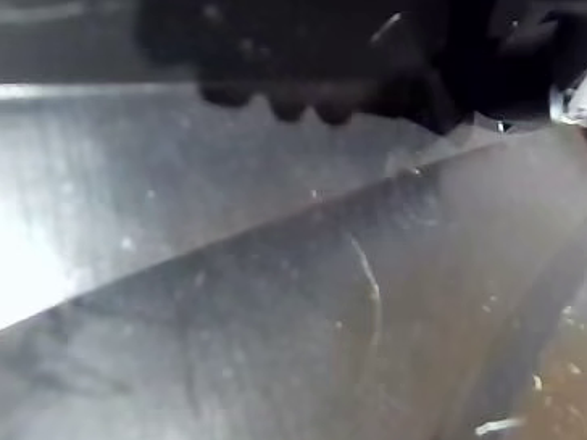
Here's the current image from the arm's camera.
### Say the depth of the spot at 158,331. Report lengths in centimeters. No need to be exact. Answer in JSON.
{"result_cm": 7}

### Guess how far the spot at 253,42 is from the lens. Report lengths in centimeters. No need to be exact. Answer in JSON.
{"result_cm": 9}

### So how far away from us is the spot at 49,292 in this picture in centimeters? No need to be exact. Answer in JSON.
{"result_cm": 7}

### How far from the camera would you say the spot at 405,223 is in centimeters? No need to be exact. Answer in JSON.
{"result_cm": 8}

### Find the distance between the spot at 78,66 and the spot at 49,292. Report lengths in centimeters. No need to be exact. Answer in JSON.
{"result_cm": 3}

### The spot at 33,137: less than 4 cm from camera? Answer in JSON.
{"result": false}

